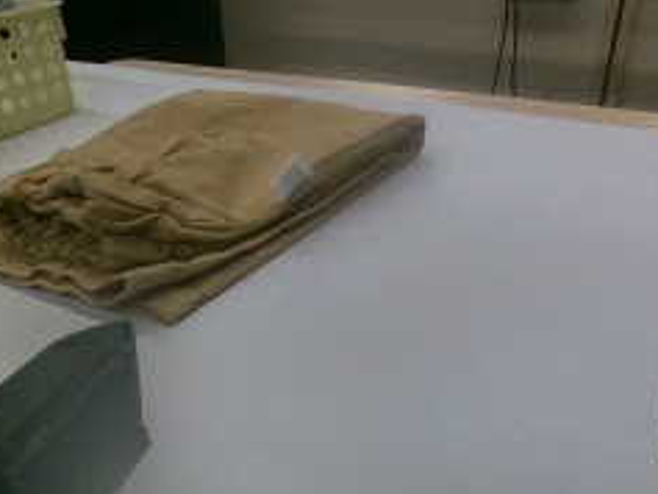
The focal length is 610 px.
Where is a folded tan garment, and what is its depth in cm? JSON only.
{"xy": [187, 190], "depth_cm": 28.7}
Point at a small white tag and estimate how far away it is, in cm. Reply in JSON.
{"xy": [292, 179], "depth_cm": 29.2}
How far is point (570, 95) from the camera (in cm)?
142.2
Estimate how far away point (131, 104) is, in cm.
50.0
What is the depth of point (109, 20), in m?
1.280
